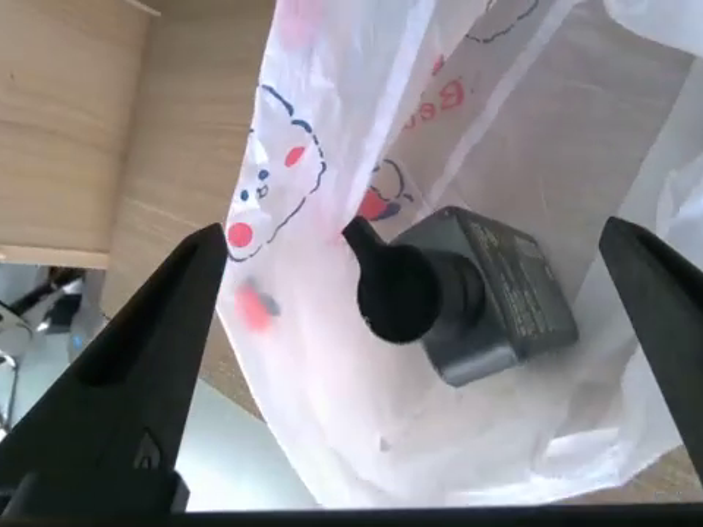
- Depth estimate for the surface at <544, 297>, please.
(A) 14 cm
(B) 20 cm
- (B)
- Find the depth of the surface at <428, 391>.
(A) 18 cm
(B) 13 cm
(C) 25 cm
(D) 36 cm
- (C)
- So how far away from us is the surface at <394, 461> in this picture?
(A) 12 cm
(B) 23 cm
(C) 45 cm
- (B)
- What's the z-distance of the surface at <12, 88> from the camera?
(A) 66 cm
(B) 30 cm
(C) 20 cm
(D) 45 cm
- (D)
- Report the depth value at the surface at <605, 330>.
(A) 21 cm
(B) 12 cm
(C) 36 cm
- (A)
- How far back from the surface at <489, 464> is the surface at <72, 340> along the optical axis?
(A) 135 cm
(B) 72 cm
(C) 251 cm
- (A)
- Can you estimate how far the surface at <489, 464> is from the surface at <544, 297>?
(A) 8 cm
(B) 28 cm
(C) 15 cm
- (A)
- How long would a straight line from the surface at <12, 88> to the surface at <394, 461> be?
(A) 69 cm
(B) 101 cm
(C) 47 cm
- (C)
